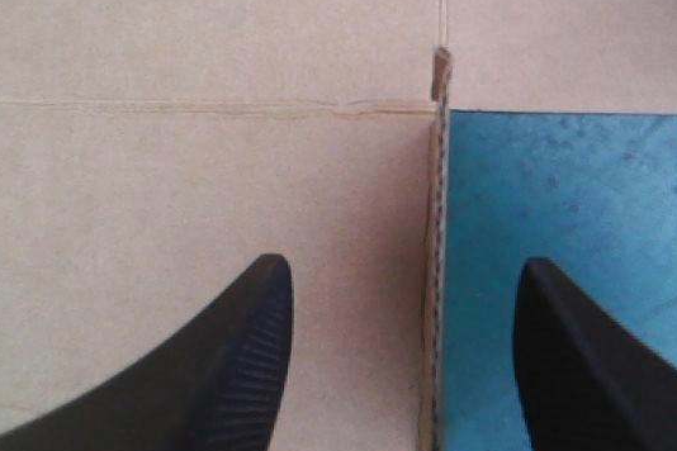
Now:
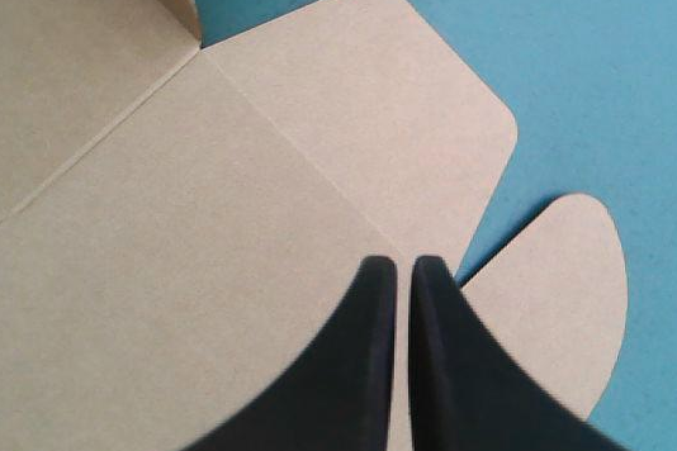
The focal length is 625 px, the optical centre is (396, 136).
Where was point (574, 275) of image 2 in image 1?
out of view
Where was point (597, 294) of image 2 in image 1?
out of view
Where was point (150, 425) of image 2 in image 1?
out of view
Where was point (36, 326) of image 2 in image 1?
out of view
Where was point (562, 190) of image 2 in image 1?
out of view
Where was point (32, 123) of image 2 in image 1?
[187, 196]
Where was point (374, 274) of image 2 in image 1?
on the gripper
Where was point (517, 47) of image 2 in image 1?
out of view
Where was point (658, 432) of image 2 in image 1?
out of view
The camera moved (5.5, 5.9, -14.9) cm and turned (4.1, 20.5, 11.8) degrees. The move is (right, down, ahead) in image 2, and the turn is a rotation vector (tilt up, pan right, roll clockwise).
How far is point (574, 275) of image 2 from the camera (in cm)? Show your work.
Match in image 1: out of view, so can't triangulate
Depth by eye ≈ 34.5 cm
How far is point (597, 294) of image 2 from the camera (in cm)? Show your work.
Match in image 1: out of view, so can't triangulate
Depth by eye ≈ 34.6 cm
